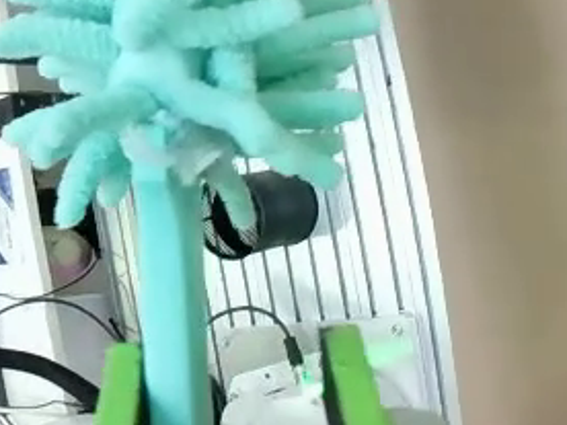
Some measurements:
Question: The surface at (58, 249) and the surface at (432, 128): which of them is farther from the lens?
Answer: surface at (58, 249)

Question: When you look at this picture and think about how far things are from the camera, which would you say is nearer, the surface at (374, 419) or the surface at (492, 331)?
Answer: surface at (374, 419)

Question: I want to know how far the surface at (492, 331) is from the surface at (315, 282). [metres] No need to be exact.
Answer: 0.27

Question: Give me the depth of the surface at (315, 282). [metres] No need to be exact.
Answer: 0.76

